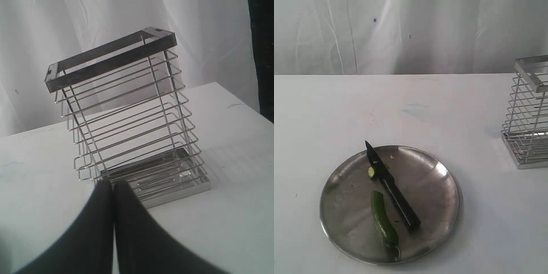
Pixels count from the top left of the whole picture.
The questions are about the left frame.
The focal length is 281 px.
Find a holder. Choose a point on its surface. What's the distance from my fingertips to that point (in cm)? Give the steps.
Where the fingertips would meet: pixel (111, 204), depth ≈ 12.0 cm
Holder: pixel (125, 120), depth ≈ 64.7 cm
Ahead = object depth - fingertip depth = 64.7 - 12.0 = 52.7 cm
Right of the fingertips ≈ 4.0 cm
Down from the fingertips ≈ -4.5 cm
Total distance = √(ahead² + right² + down²) = √(52.7² + 4.0² + (-4.5)²) = 53.0 cm
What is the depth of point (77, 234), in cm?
7.6
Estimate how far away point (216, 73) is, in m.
0.778
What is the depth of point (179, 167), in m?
0.437
